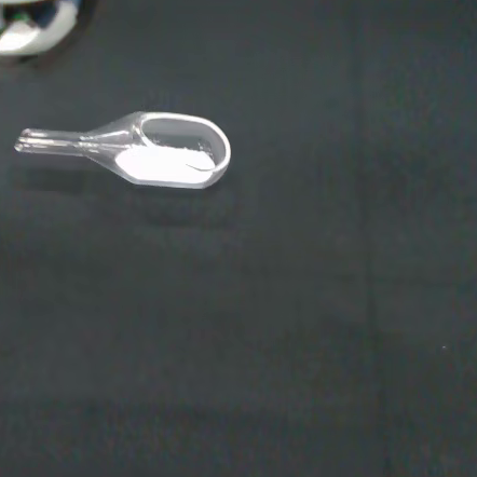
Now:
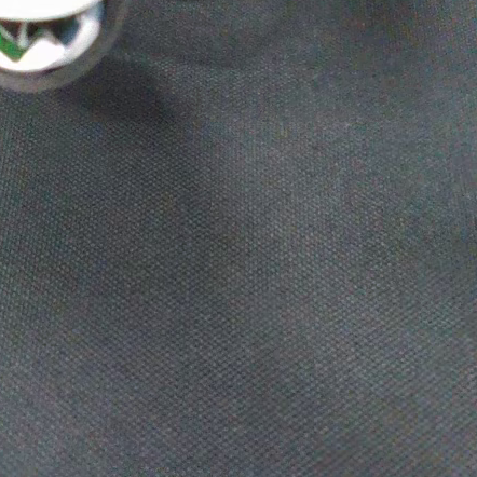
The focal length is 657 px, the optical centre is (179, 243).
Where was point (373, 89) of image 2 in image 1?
[273, 241]
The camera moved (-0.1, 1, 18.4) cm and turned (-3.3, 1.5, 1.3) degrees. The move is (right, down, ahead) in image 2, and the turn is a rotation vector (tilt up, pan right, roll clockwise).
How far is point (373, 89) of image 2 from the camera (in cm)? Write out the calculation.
Match in image 1: (273, 241)
Lens distortion: small
Corrected for the turn = (273, 241) rotated by (3.3, -1.5, -1.3) degrees = (255, 201)
Parallax in x = 255 - 373 = -118 px
Pixels from centre = 255 - 179 = 76 px
Depth = (focal length * move right - pixels from centre * move ahead) / parallax = (657 * (-0.1) - 76 * 18.4) / (-118) = (-65.7 - 1398.4) / (-118) = -1464.1 / (-118) = 12.4 cm
